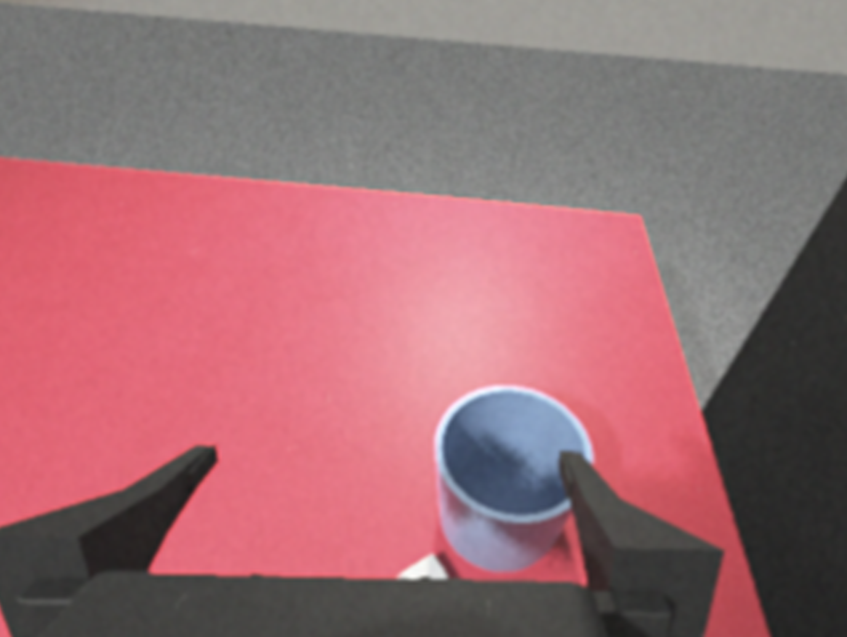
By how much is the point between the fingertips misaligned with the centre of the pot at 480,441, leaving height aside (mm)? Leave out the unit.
131
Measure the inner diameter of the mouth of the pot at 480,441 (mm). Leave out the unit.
101
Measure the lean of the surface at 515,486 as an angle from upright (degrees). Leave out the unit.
90
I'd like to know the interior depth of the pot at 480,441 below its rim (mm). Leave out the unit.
90
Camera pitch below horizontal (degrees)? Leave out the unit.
42
